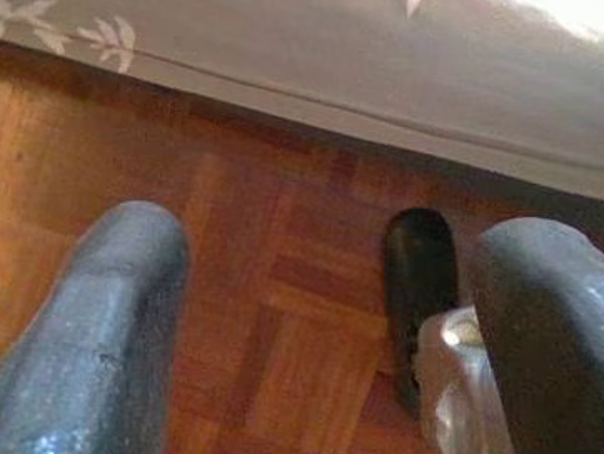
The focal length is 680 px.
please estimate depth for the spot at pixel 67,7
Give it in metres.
0.380 metres.
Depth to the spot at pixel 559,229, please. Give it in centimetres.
9.1 centimetres.
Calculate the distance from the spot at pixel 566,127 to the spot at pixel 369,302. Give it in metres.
0.389 metres.
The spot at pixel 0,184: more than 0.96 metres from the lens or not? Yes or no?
No.
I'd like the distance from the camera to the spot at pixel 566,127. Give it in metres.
0.325 metres.
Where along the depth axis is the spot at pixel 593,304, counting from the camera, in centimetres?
7.2 centimetres.
